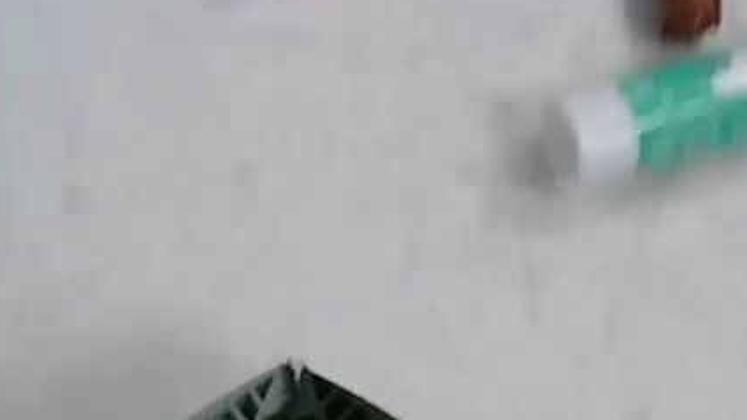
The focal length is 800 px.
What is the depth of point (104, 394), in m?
0.158
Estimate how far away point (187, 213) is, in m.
0.167
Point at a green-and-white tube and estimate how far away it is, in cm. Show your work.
Position in the image: (677, 111)
Edges: (718, 52), (746, 143)
Size in the image = √((746 - 718)² + (143 - 52)²) = 95 px
Physical size ≈ 1.9 cm
Distance = focal length · physical size / size in the image = 800 · 1.9 / 95 = 16.0 cm
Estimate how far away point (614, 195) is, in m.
0.169
